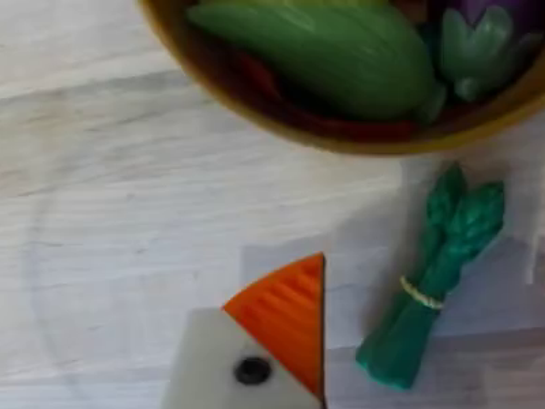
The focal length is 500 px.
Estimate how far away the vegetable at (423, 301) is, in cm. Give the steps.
Real size ≈ 8.9 cm
Edges: (386, 383), (476, 187)
Size in pixels = √((476 − 386)² + (383 − 187)²) = 216 px
Depth = focal length × real size ÷ size in pixels = 500 × 8.9 ÷ 216 = 20.6 cm
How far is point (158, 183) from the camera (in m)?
0.232
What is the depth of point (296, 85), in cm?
16.2
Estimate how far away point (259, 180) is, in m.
0.226
